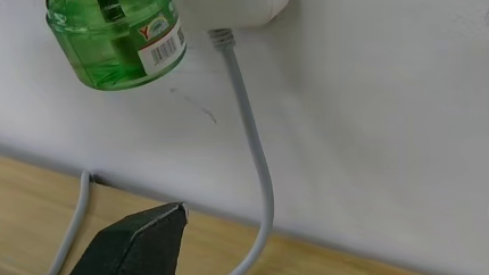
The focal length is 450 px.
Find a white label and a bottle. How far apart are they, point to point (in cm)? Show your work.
White label: at (167, 49), depth ~ 16.0 cm
Bottle: at (118, 34), depth ~ 14.4 cm
Offset across the image ~ 1.1 cm
Depth offset = 16.0 - 14.4 = 1.6 cm
Straight-line distance = sqrt(offset across the image**2 + depth offset**2) = sqrt(1.1**2 + 1.6**2) = 1.9 cm
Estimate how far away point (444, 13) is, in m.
0.201
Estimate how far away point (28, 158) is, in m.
0.511
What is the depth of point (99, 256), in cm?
7.2
